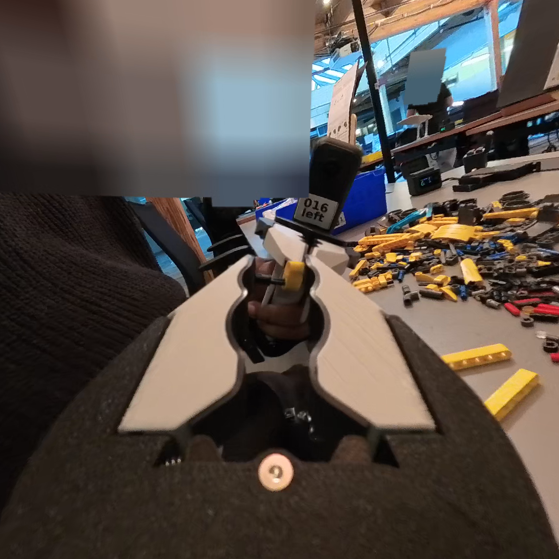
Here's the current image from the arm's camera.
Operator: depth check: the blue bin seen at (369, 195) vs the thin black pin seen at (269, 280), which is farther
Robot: The blue bin lies farther out.
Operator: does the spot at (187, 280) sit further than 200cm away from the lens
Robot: no
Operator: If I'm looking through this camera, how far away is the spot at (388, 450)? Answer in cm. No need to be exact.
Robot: Roughly 6cm from the viewpoint.
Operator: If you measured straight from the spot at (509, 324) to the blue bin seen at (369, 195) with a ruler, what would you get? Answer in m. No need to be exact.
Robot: My estimate is 0.51m.
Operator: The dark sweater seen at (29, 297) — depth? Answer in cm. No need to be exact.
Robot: Roughly 17cm from the viewpoint.
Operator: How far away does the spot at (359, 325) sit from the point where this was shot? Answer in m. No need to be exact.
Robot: It's 0.09m away.
